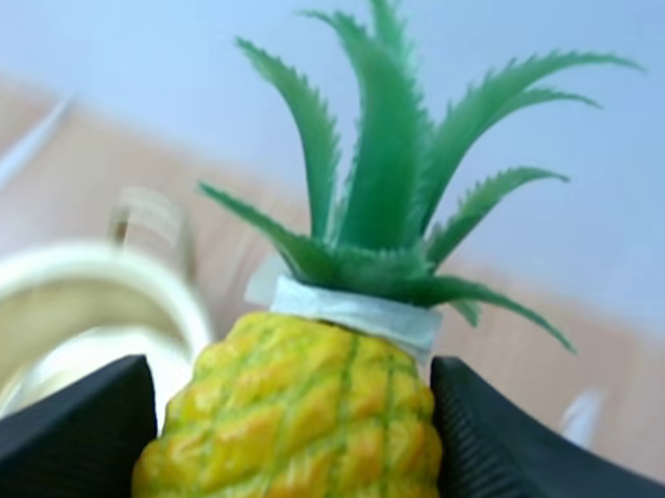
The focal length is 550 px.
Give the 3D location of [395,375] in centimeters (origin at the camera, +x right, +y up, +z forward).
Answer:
(1.2, -2.4, 10.4)

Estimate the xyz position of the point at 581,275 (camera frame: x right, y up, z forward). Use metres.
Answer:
(0.151, -0.016, 0.328)

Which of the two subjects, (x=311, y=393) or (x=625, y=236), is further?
(x=625, y=236)

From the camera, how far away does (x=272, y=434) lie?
0.294 feet

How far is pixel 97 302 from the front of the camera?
0.957 feet

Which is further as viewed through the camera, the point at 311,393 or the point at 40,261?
the point at 40,261

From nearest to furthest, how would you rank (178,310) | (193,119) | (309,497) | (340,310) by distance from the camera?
(309,497) → (340,310) → (178,310) → (193,119)

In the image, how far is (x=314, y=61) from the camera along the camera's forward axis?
0.965 ft

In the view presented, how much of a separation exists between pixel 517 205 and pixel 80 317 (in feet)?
0.821

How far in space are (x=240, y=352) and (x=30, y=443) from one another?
0.037 meters

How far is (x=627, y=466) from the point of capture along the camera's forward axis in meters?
0.280

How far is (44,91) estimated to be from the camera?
0.480 m

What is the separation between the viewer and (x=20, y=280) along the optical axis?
0.293 metres

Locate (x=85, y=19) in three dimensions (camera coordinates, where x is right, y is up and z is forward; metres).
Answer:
(-0.170, 0.159, 0.379)

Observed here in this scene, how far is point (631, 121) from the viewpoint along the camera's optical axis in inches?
8.85

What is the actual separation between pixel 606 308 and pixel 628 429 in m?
0.071

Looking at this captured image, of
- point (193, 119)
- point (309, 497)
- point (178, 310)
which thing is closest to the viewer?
point (309, 497)

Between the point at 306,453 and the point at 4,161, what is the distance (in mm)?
445

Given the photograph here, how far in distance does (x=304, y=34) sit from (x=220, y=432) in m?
0.237

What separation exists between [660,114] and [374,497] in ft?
0.663

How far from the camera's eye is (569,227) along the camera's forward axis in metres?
0.298

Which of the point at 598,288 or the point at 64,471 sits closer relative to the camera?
the point at 64,471

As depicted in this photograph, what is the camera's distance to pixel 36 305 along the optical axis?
29.4 cm
